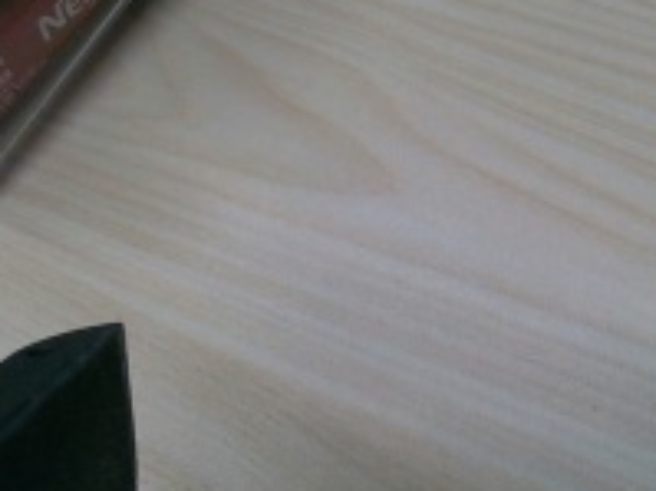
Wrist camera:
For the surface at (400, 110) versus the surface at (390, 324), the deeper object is the surface at (400, 110).
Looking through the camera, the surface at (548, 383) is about 13.2 cm away.
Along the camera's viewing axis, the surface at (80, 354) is 7.7 cm out.
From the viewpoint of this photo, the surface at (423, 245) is 15.1 cm away.
